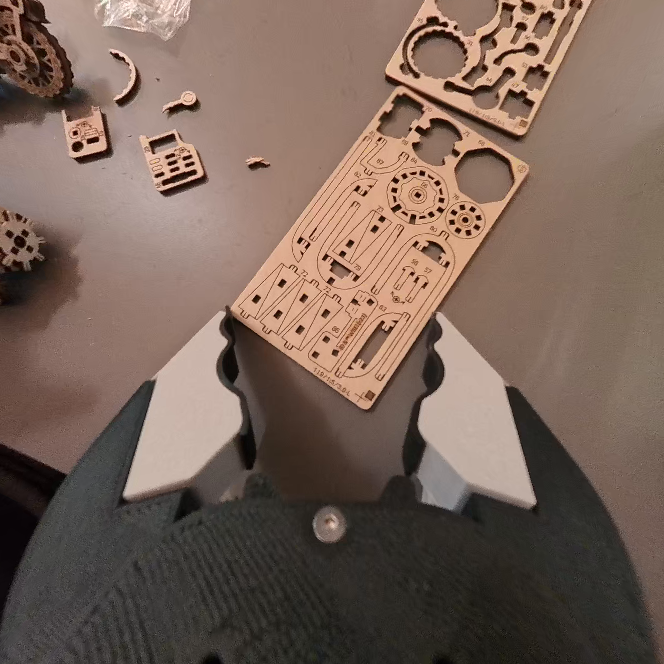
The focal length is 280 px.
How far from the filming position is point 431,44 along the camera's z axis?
0.563ft

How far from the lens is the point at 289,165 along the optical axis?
163mm

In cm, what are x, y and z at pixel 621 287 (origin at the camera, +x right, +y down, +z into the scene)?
(15.8, -2.4, 15.2)

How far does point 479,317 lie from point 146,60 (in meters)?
0.25

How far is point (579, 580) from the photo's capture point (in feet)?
0.15

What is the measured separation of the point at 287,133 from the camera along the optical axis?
6.51 inches

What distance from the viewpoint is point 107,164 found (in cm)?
16.4

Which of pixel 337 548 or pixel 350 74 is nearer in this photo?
pixel 337 548

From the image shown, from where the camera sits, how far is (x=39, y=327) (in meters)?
0.15

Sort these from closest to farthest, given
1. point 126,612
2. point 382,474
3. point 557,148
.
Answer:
point 126,612, point 382,474, point 557,148

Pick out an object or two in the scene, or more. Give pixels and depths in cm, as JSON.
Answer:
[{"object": "wooden parts sheet", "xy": [377, 251], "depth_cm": 15.4}]

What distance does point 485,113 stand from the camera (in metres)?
0.16

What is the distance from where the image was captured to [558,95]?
0.546 ft

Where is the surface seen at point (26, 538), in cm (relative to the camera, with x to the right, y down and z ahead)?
(-15.5, 10.5, 14.2)

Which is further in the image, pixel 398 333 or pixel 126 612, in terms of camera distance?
pixel 398 333

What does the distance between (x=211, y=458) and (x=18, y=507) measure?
16.6cm

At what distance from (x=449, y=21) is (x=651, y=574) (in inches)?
12.49

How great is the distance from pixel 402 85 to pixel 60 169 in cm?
20.8
